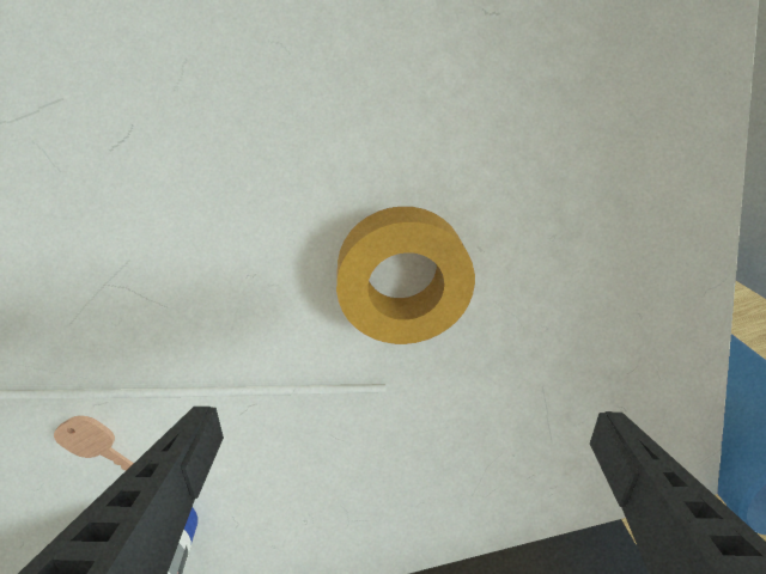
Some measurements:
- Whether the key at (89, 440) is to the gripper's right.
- No.
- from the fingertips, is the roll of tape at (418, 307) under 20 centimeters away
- Yes.
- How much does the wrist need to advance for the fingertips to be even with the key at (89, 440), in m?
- Close to 0.077 meters.
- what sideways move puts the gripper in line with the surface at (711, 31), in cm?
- 11.2 centimeters right, more or less.
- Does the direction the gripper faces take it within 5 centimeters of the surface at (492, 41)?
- No.
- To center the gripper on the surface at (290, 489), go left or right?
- Looks like left.
